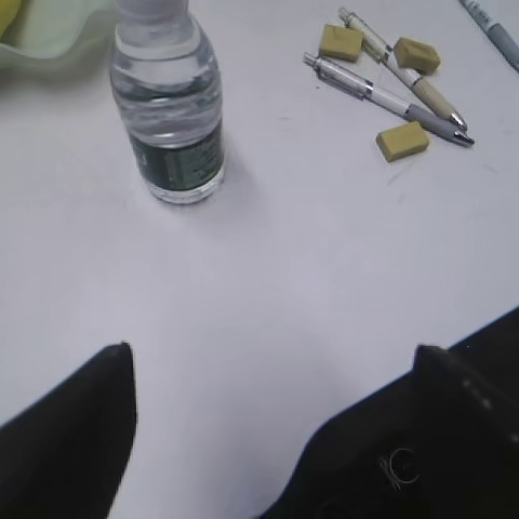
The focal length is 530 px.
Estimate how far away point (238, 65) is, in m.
0.424
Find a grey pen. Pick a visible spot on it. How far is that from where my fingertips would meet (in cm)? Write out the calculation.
Where the fingertips would meet: at (272, 396), depth ~ 12.0 cm
Grey pen: at (330, 72), depth ~ 41.6 cm
Ahead = object depth - fingertip depth = 41.6 - 12.0 = 29.6 cm
Right of the fingertips ~ 5.2 cm
Down from the fingertips ~ -16.5 cm
Total distance = sqrt(ahead**2 + right**2 + down**2) = sqrt(29.6**2 + 5.2**2 + (-16.5)**2) = 34.3 cm
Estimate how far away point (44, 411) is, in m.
0.088
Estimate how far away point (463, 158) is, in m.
0.399
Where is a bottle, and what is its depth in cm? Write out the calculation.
Position in the image: (164, 67)
Opposite edges: (115, 103), (220, 99)
Span in pixels = sqrt((220 - 115)**2 + (103 - 99)**2) = 105 px
True span ~ 5.5 cm
Depth = focal length * true span / span in pixels = 530 * 5.5 / 105 = 27.8 cm
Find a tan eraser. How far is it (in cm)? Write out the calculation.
Position in the image: (402, 141)
Opposite edges: (381, 149), (425, 133)
Span in pixels = sqrt((425 - 381)**2 + (149 - 133)**2) = 47 px
True span ~ 3.5 cm
Depth = focal length * true span / span in pixels = 530 * 3.5 / 47 = 39.5 cm
